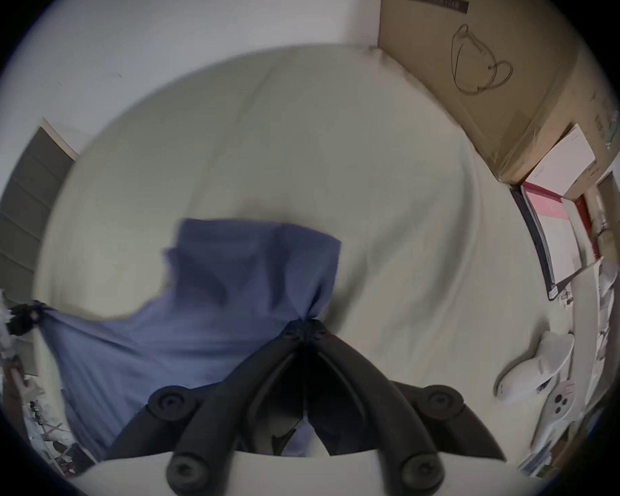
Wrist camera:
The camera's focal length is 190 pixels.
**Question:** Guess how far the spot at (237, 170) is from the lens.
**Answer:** 7.2 inches.

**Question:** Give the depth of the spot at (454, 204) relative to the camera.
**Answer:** 6.3 inches.

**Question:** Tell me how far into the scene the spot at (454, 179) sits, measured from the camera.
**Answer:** 6.7 inches.

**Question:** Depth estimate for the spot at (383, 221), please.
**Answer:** 6.2 inches.

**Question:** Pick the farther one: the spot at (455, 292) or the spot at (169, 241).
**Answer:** The spot at (169, 241).

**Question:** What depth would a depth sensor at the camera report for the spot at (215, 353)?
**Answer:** 4.9 inches.

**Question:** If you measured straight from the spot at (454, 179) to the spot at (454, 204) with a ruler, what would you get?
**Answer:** 1.5 inches.

